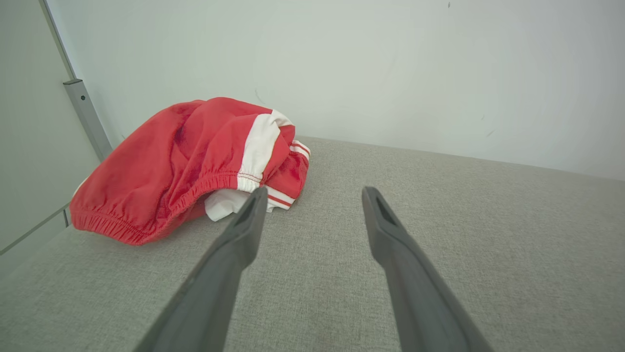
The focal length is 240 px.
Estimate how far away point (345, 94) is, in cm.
54.1
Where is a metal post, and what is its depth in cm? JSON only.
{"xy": [87, 118], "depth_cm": 61.4}
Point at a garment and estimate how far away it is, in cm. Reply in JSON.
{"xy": [190, 166], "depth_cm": 20.8}
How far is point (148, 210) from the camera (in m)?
0.206
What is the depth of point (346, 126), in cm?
57.9
